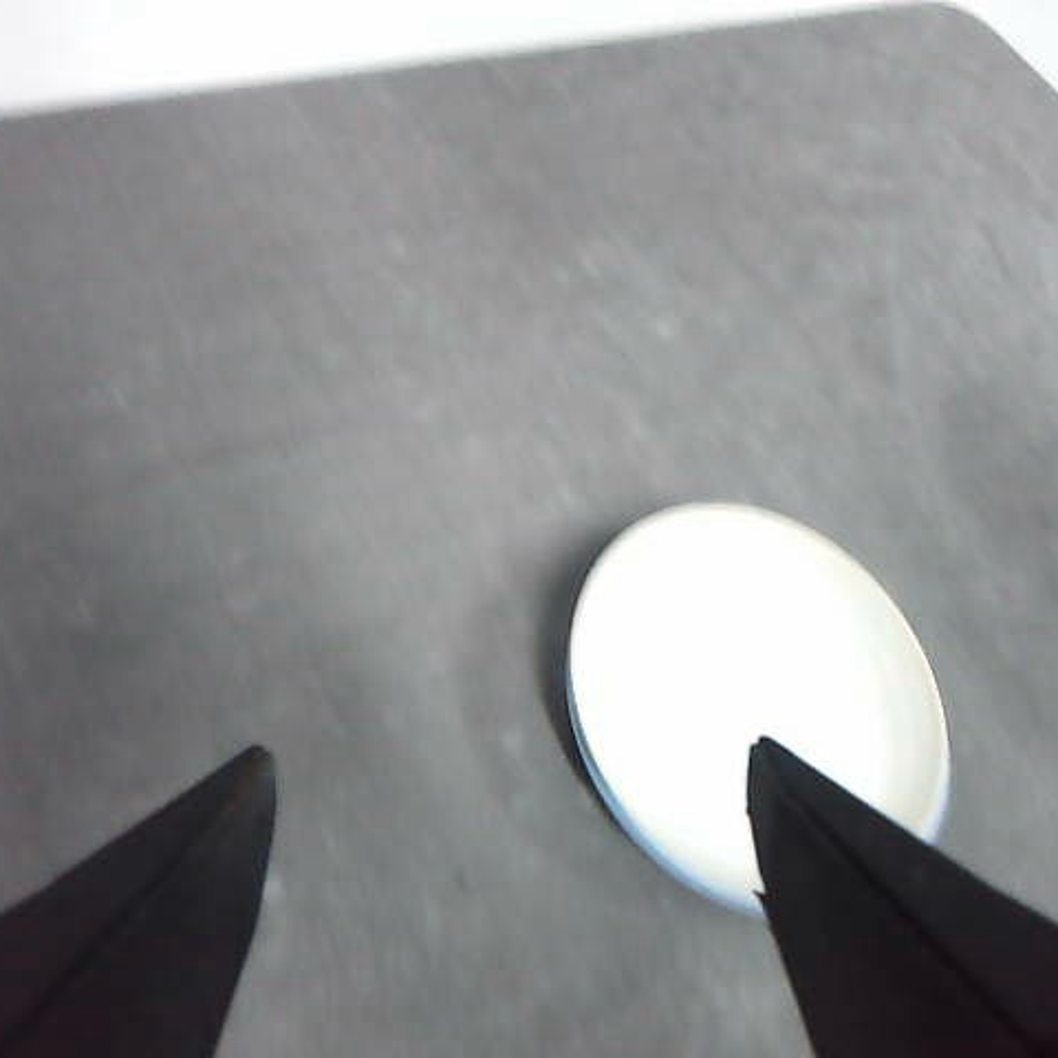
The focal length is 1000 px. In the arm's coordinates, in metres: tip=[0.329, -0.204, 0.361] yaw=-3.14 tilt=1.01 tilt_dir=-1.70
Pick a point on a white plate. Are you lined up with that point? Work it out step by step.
White plate: pixel (757, 691)
Going straight down, the gripper lands: below the picture
Error right in the picture ≈ 0.198 m
Error up in the picture ≈ 0.197 m
Picture right, in the arm's axes = (cos(yaw), sin(yaw)) = (cos(-3.14), sin(-3.14)) = (-1.000, -0.002)
Picture up, in the arm's axes = (-sin(yaw), cos(yaw)) = (0.002, -1.000)
Move = error right * picture right + error up * picture up = 0.198 * (-1.000, -0.002) + 0.197 * (0.002, -1.000) = (-0.198, -0.197) m
Goal = tip + move = (0.329, -0.204) + (-0.198, -0.197) = (0.131, -0.401) m
Distance to move = sqrt((-0.198)^2 + (-0.197)^2) = 0.279 m
Lined up (within 0.02 m)? 0.279 >= 0.02, so no
